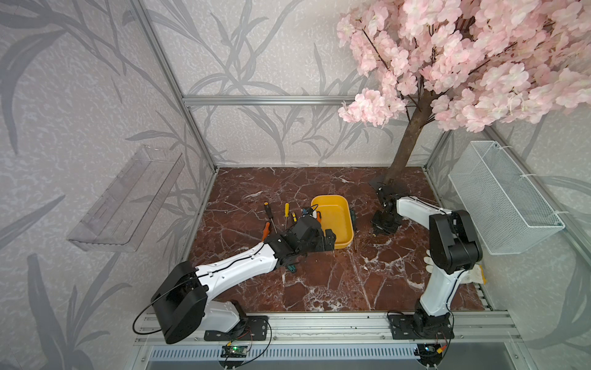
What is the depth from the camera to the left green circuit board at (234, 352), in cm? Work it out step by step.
Real size ≈ 8.0 cm
Edge pixels: (221, 351), (246, 352)
Apparent size = sqrt((246 - 221)^2 + (352 - 351)^2) = 25 px
Focal length ≈ 230 px
Distance from the camera = focal length * real size / apparent size = 230 * 8.0 / 25 = 73.6 cm
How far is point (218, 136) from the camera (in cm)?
112.1
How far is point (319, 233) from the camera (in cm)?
72.4
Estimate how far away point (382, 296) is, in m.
0.82
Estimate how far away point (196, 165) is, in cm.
112.3
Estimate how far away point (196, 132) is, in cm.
105.9
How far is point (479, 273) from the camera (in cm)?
86.6
